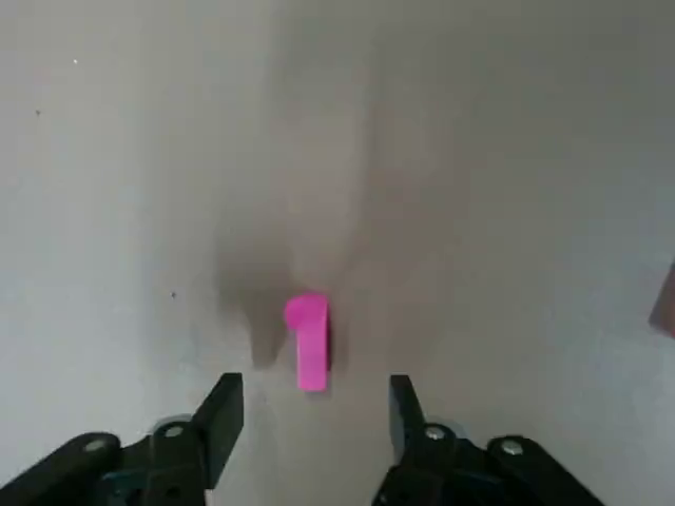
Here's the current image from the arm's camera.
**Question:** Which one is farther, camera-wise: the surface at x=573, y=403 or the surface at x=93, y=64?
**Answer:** The surface at x=573, y=403.

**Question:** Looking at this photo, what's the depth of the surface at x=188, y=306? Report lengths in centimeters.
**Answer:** Roughly 16.9 cm.

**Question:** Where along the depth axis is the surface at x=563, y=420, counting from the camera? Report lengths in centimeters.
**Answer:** Roughly 17.6 cm.

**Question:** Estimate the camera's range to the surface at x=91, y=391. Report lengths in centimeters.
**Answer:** Roughly 17.8 cm.

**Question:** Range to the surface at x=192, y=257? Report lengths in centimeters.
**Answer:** Roughly 16.4 cm.

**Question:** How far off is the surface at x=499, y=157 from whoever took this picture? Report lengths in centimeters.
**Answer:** Roughly 15.4 cm.

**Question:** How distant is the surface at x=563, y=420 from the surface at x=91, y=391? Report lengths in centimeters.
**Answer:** Roughly 20.7 cm.

